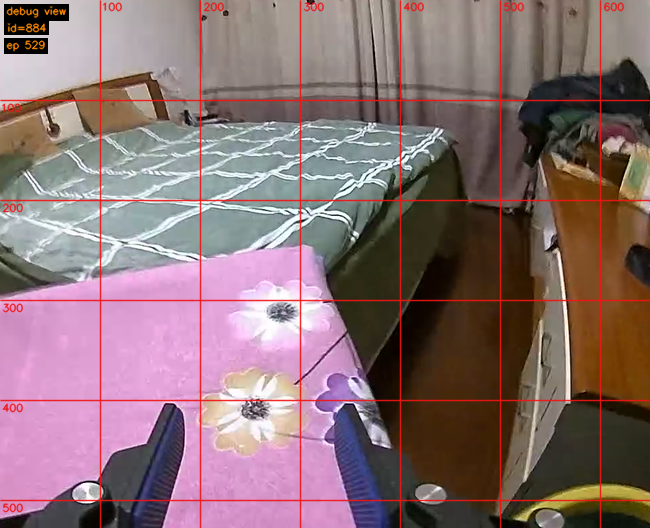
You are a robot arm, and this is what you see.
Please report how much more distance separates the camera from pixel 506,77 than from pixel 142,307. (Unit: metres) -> 2.07
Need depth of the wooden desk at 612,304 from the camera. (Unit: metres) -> 0.64
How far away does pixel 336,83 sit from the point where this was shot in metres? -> 2.92
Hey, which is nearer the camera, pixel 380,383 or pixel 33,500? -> pixel 33,500
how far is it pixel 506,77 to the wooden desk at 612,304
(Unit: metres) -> 2.28
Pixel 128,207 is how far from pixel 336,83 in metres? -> 2.22
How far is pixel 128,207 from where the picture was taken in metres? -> 1.17
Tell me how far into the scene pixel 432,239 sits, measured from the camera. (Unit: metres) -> 1.62
